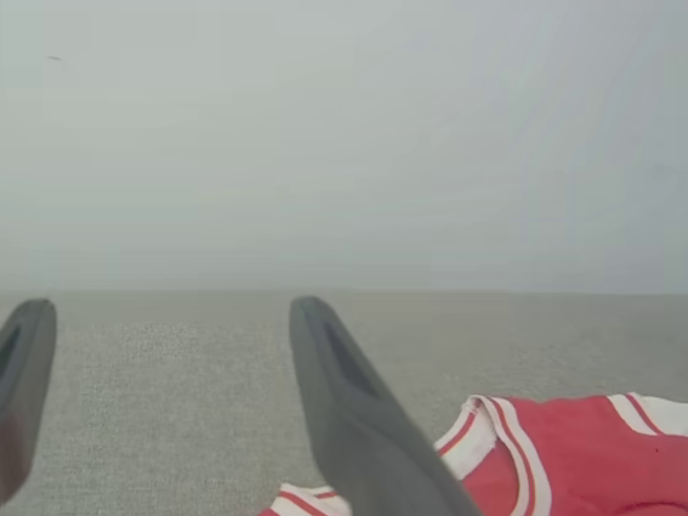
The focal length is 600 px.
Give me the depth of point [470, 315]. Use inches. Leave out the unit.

19.4

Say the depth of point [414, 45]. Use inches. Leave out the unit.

23.5

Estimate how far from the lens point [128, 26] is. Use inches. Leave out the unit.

20.1

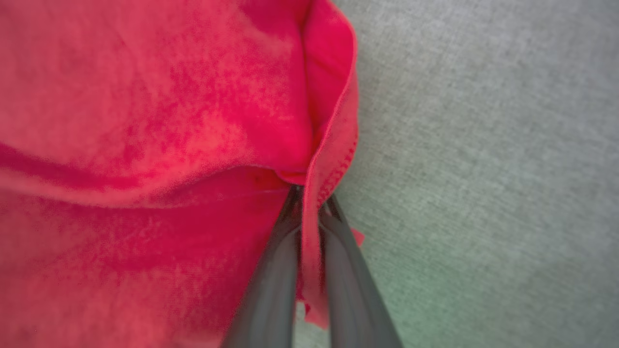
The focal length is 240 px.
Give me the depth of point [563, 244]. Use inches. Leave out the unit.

3.1

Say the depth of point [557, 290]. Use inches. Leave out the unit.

3.1

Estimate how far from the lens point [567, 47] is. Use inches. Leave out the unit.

3.1

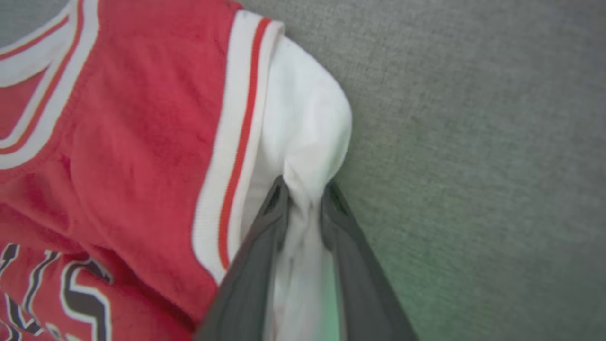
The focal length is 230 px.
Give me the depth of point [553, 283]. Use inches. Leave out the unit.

2.8

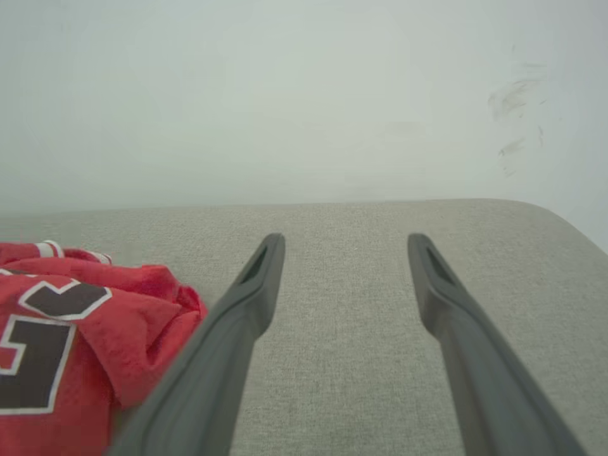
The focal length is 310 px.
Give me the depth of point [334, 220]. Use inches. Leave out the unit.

15.8

